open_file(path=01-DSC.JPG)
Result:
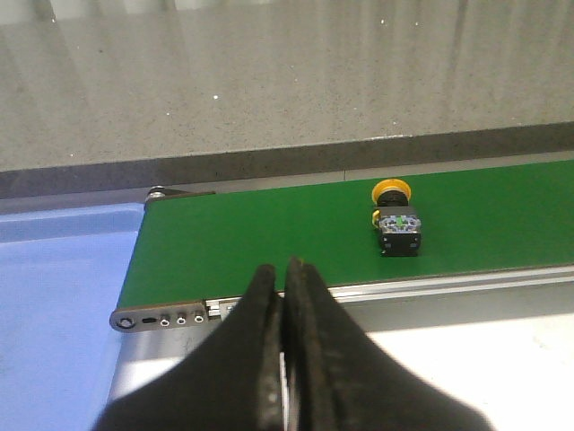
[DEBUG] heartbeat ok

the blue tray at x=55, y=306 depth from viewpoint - 46 centimetres
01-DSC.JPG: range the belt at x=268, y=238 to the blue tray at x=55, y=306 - 24 centimetres
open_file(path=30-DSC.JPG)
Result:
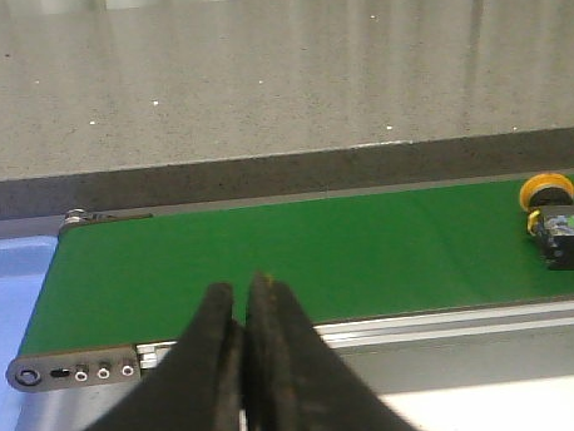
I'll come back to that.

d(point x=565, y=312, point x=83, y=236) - 35 centimetres
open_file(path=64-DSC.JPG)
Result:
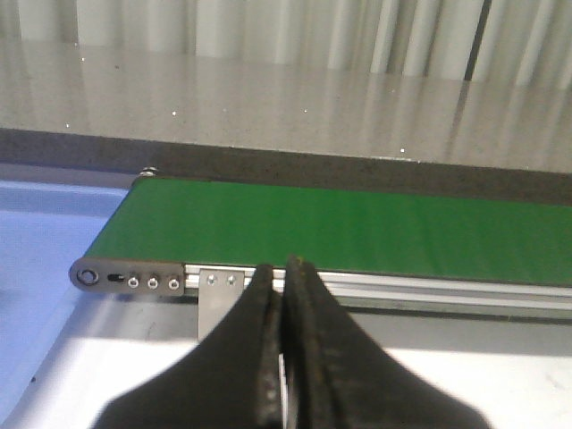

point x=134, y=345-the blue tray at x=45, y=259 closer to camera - Point x=134, y=345
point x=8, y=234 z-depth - 45 centimetres
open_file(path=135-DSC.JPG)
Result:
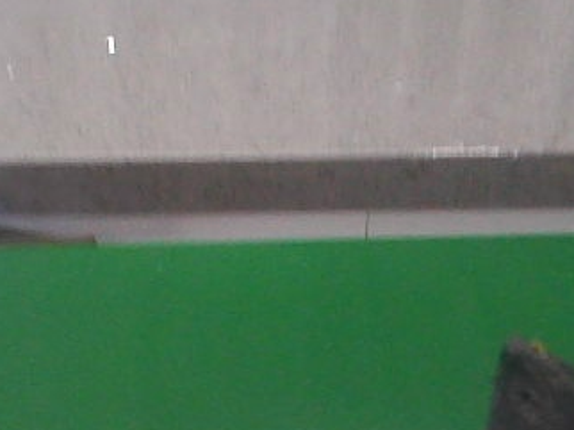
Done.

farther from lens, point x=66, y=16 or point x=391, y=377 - Point x=66, y=16
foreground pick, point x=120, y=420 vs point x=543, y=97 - Point x=120, y=420
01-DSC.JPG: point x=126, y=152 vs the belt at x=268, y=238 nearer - The belt at x=268, y=238
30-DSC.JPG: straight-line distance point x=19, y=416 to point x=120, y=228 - 16 centimetres
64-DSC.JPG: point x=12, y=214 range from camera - 49 centimetres
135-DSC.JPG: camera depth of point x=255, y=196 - 50 centimetres
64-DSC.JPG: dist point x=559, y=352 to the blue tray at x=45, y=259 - 47 centimetres
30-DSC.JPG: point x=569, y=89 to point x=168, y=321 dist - 47 centimetres
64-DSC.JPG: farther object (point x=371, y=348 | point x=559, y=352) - Point x=559, y=352
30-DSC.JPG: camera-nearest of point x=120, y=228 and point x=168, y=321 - Point x=168, y=321
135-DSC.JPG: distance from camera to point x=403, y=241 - 46 centimetres
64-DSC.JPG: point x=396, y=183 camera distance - 51 centimetres
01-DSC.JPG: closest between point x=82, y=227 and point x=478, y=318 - Point x=478, y=318
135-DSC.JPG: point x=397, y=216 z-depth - 51 centimetres
